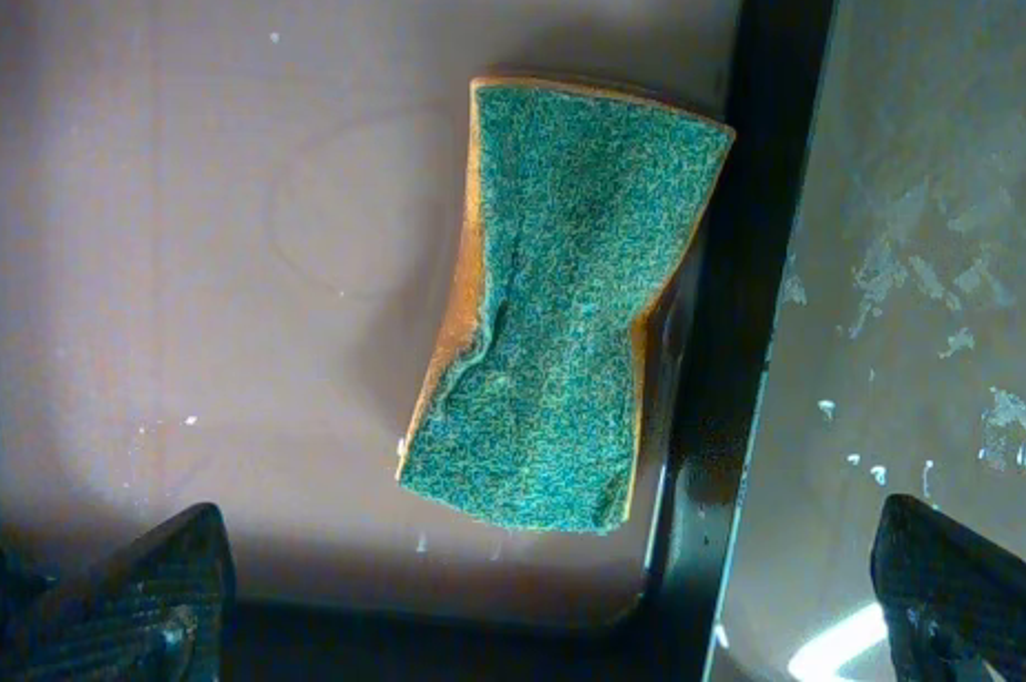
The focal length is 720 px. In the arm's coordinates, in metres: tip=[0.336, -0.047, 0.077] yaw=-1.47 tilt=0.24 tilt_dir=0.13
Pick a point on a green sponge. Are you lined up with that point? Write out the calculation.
Green sponge: pixel (559, 306)
Where the gripper would land: (557, 391)
Offset right in the picture ≈ 0.000 m
Offset up in the picture ≈ 0.018 m
Picture right, in the arm's axes = (cos(yaw), sin(yaw)) = (cos(-1.47), sin(-1.47)) = (0.101, -0.995)
Picture up, in the arm's axes = (-sin(yaw), cos(yaw)) = (0.995, 0.101)
Move = offset right × picture right + offset up × picture up = 0.000 × (0.101, -0.995) + 0.018 × (0.995, 0.101) = (0.018, 0.002) m
New position = tip + move = (0.336, -0.047) + (0.018, 0.002) = (0.354, -0.045) m
Length of the move = √(0.018² + 0.002²) = 0.018 m
Lined up (within 0.02 m)? 0.018 < 0.02, so yes
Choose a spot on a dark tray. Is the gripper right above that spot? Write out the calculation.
Dark tray: pixel (761, 218)
Where the gripper would land: (557, 391)
Offset right in the picture ≈ 0.043 m
Offset up in the picture ≈ 0.035 m
Picture right, in the arm's axes = (cos(yaw), sin(yaw)) = (cos(-1.47), sin(-1.47)) = (0.101, -0.995)
Picture up, in the arm's axes = (-sin(yaw), cos(yaw)) = (0.995, 0.101)
Move = offset right × picture right + offset up × picture up = 0.043 × (0.101, -0.995) + 0.035 × (0.995, 0.101) = (0.039, -0.039) m
New position = tip + move = (0.336, -0.047) + (0.039, -0.039) = (0.375, -0.086) m
Length of the move = √(0.039² + (-0.039)²) = 0.055 m
Lined up (within 0.02 m)? 0.055 ≥ 0.02, so no
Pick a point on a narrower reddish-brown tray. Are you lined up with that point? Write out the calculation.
Narrower reddish-brown tray: pixel (180, 218)
Where the gripper would land: (557, 391)
Offset right in the picture ≈ -0.089 m
Offset up in the picture ≈ 0.031 m
Picture right, in the arm's axes = (cos(yaw), sin(yaw)) = (cos(-1.47), sin(-1.47)) = (0.101, -0.995)
Picture up, in the arm's axes = (-sin(yaw), cos(yaw)) = (0.995, 0.101)
Move = offset right × picture right + offset up × picture up = -0.089 × (0.101, -0.995) + 0.031 × (0.995, 0.101) = (0.022, 0.092) m
New position = tip + move = (0.336, -0.047) + (0.022, 0.092) = (0.358, 0.045) m
Length of the move = √(0.022² + 0.092²) = 0.095 m
Lined up (within 0.02 m)? 0.095 ≥ 0.02, so no
